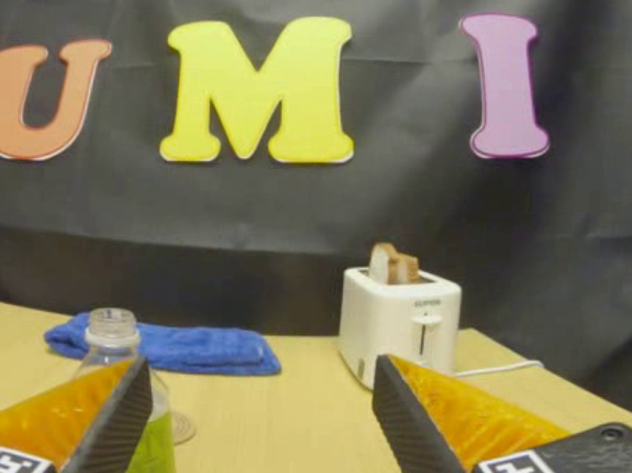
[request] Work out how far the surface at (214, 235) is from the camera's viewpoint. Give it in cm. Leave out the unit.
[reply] 78.0
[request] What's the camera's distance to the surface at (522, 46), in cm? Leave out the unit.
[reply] 72.1
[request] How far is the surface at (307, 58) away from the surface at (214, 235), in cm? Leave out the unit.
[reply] 41.3
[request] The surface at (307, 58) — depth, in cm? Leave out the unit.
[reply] 77.4
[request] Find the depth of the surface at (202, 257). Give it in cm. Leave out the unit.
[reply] 77.8
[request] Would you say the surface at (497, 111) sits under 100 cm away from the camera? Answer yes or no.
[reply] Yes.
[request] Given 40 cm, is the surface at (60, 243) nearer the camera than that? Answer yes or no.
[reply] No.
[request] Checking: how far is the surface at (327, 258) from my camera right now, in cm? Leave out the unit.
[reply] 78.3
